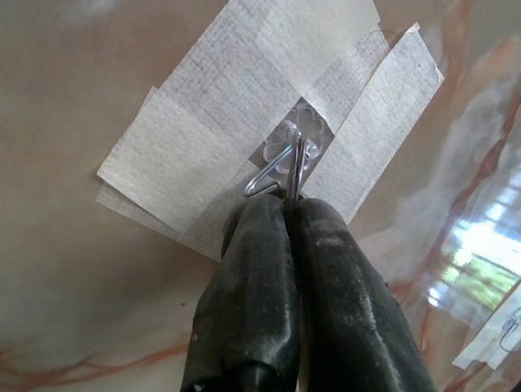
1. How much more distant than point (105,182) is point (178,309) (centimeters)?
approximately 2.9 centimeters
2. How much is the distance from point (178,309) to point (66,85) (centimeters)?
approximately 7.4 centimeters
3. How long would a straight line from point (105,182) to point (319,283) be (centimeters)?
approximately 5.6 centimeters
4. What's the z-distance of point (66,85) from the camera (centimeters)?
approximately 7.4 centimeters
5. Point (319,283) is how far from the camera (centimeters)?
approximately 6.4 centimeters
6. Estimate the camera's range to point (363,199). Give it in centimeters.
approximately 13.9 centimeters
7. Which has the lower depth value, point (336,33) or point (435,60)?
point (336,33)
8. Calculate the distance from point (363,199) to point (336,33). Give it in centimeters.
approximately 6.2 centimeters
